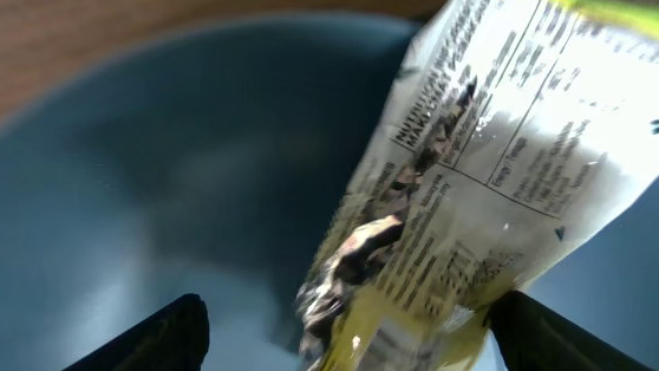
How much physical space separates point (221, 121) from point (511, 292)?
84 mm

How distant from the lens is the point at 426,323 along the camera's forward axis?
0.289 feet

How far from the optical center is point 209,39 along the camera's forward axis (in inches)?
3.27

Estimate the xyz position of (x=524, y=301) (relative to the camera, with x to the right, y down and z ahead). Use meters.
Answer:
(0.042, 0.025, 0.080)

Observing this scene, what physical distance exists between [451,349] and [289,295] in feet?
0.19

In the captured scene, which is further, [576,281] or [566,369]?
[576,281]

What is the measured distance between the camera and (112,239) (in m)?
0.12

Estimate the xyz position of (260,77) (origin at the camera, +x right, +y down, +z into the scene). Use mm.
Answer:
(-17, -26, 93)

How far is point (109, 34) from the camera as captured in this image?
133mm

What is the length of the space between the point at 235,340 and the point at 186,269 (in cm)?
2.9

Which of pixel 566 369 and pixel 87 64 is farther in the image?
pixel 87 64

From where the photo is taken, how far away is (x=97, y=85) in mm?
87

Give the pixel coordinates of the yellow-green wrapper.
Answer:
(476, 166)

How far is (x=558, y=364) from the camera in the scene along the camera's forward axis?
2.48 inches

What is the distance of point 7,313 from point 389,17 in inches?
5.54

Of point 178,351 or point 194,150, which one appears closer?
point 178,351

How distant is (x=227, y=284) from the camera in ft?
0.43

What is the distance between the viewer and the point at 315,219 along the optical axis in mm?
126
